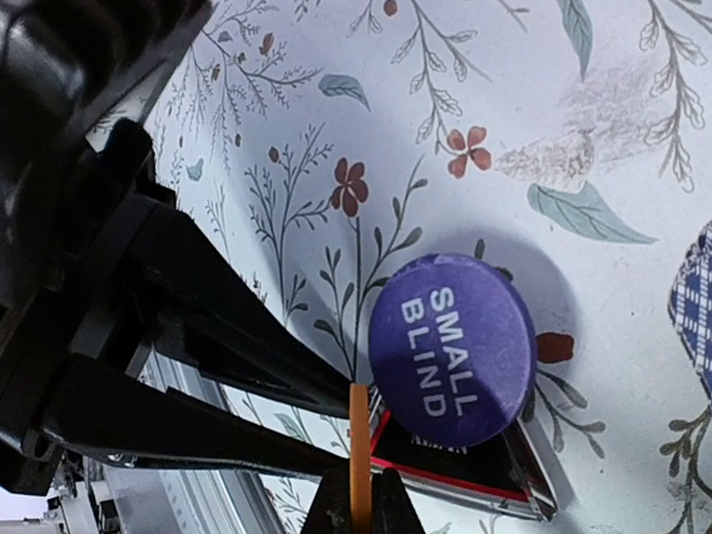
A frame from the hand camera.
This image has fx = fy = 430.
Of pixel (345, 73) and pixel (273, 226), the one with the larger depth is pixel (273, 226).
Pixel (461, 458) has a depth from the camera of 10.3 cm.
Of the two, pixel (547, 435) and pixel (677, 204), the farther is pixel (547, 435).
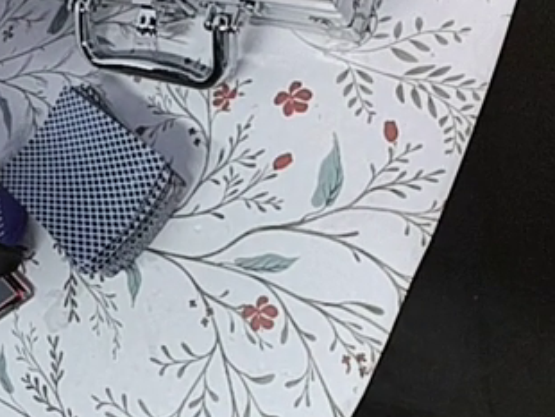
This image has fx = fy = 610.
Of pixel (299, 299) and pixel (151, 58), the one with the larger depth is pixel (151, 58).
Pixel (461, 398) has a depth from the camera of 21.3 cm.
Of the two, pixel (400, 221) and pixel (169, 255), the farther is pixel (169, 255).
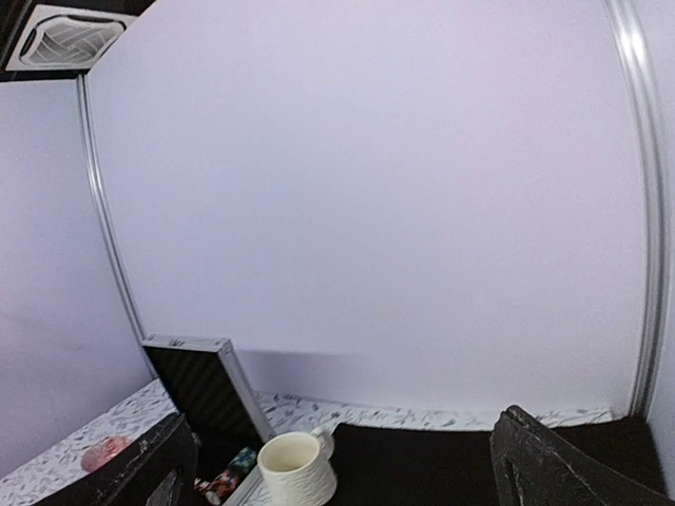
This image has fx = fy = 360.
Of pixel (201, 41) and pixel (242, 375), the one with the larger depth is pixel (201, 41).
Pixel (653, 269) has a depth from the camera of 35.7 cm.
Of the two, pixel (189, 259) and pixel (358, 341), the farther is pixel (189, 259).
